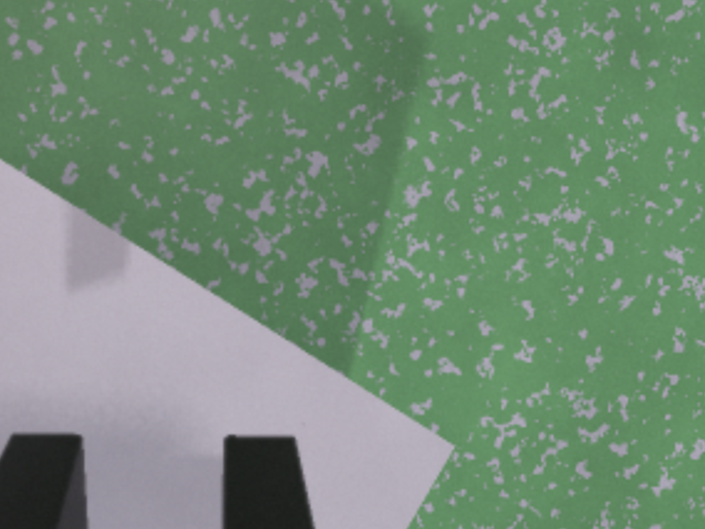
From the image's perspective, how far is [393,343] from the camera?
0.755 ft

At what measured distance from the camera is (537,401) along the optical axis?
0.804 feet

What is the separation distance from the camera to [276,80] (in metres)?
0.22

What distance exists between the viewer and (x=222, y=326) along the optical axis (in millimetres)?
154

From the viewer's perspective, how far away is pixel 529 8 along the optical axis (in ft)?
0.78

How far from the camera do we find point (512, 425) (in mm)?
243

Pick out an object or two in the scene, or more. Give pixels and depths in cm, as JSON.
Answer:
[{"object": "block", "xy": [70, 341], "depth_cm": 14.6}]
